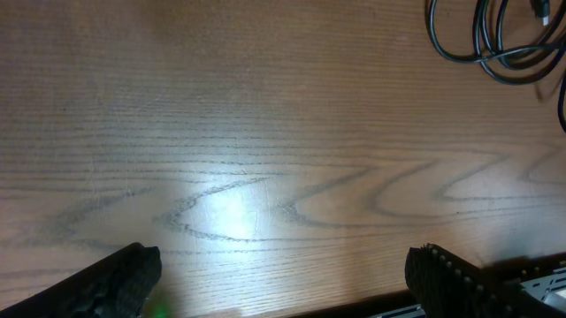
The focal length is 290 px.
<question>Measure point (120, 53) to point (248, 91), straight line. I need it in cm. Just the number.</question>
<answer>9.5</answer>
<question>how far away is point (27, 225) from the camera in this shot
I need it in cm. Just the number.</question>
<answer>22.7</answer>
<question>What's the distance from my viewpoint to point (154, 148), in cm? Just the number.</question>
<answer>23.2</answer>
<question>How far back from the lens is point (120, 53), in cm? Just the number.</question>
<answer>20.0</answer>
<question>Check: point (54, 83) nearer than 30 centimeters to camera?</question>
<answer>yes</answer>
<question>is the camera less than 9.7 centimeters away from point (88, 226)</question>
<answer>no</answer>
